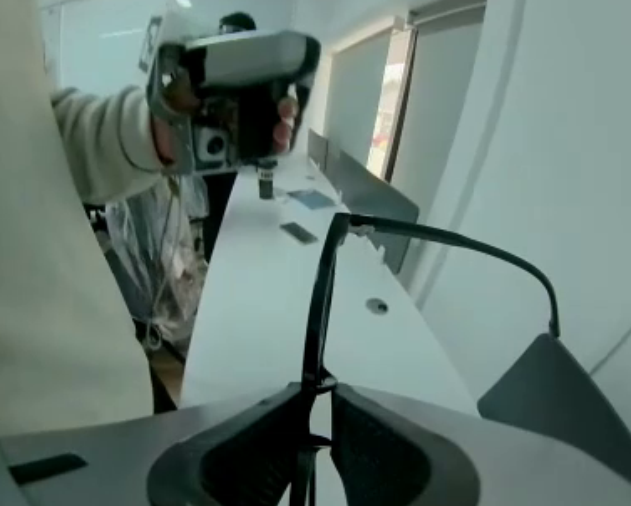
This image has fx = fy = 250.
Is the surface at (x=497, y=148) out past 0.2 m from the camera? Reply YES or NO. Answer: YES.
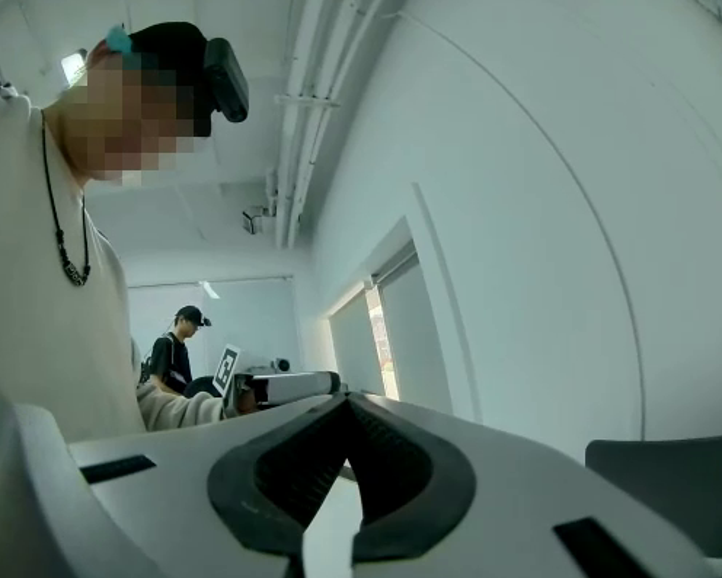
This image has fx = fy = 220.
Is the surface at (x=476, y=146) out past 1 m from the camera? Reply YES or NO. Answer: NO.
